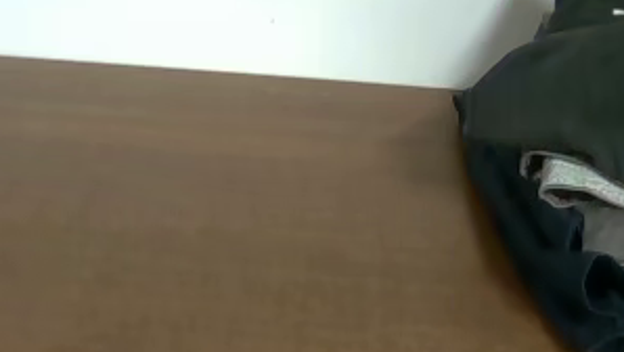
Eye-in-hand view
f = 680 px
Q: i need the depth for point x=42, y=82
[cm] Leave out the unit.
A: 60
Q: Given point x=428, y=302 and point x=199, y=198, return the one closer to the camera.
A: point x=428, y=302
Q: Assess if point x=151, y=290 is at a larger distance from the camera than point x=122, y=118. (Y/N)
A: N.
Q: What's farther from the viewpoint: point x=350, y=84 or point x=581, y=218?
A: point x=350, y=84
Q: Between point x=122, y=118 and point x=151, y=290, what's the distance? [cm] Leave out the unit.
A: 22
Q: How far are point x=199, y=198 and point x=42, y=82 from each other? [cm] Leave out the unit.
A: 24
